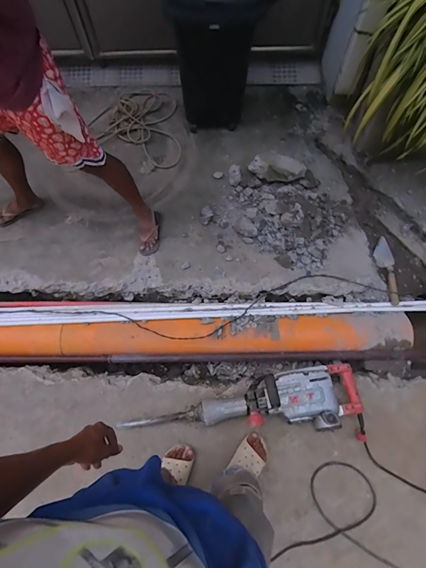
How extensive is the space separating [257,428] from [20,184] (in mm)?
1498

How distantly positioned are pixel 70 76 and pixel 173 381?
1.798 meters

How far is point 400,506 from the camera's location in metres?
1.122

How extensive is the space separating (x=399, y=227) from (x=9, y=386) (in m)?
1.882

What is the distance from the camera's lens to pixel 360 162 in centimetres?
169.3

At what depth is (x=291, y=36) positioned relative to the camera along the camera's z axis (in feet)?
5.562

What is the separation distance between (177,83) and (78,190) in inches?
34.16

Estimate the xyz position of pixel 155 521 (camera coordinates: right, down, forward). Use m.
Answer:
(-0.063, 0.260, 0.360)

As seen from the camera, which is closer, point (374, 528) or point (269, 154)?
point (374, 528)

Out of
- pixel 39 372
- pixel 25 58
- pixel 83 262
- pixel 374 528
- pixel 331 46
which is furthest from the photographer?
pixel 331 46

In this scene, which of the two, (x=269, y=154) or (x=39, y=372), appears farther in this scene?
(x=269, y=154)

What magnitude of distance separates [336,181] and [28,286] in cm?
158.6

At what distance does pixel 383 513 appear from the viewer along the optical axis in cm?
112.1

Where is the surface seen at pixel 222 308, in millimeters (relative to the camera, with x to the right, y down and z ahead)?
(43, 111, 1487)

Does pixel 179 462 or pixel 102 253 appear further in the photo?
pixel 102 253

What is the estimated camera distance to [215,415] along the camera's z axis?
3.841 ft

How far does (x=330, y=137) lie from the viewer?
5.761ft

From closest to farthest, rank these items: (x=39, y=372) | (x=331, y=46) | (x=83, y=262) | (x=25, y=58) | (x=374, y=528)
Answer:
(x=25, y=58) < (x=374, y=528) < (x=39, y=372) < (x=83, y=262) < (x=331, y=46)

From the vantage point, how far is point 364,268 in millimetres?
1478

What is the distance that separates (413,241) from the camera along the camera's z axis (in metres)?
1.584

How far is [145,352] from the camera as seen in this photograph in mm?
1398

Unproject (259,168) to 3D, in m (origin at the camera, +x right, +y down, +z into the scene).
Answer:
(0.220, -0.546, 1.557)

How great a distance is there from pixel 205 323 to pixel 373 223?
0.976m
